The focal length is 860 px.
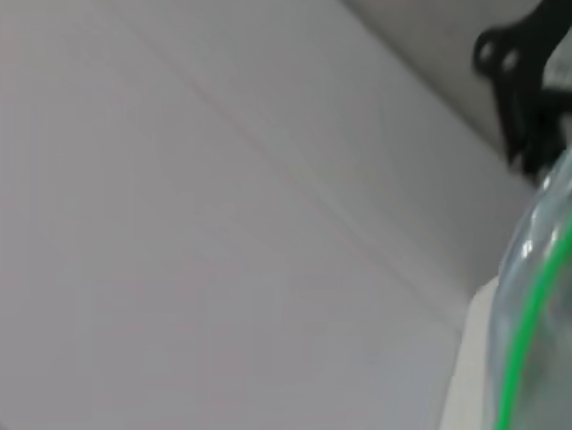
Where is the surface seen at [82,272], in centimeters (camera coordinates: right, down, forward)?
(-12.5, 3.5, 52.9)

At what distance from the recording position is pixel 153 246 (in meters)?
0.58

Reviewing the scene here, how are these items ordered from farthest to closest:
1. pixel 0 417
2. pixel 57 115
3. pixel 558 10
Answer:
pixel 57 115 > pixel 0 417 > pixel 558 10

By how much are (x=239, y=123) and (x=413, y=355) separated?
0.772 ft

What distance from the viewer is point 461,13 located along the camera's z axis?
94.3 cm

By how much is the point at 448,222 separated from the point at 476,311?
10.8cm

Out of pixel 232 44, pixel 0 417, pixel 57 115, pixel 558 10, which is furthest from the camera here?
pixel 232 44

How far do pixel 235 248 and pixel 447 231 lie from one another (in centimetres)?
28.5

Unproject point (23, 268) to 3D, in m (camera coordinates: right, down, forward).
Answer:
(-0.153, 0.031, 0.500)

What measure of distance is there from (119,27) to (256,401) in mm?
308

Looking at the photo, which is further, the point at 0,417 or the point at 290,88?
the point at 290,88

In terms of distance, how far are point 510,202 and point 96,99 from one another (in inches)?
20.29

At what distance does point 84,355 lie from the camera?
19.55 inches

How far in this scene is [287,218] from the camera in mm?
690

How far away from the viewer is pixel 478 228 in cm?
88.0

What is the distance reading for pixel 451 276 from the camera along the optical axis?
31.64 inches

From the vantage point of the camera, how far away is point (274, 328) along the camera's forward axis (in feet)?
2.02

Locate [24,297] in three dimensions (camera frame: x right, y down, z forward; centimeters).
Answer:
(-14.9, 4.7, 49.0)

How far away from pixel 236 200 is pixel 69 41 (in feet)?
0.56

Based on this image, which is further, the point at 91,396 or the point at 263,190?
the point at 263,190

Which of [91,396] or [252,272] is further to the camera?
[252,272]

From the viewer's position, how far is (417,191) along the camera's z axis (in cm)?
84.3

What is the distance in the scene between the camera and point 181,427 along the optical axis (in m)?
0.52
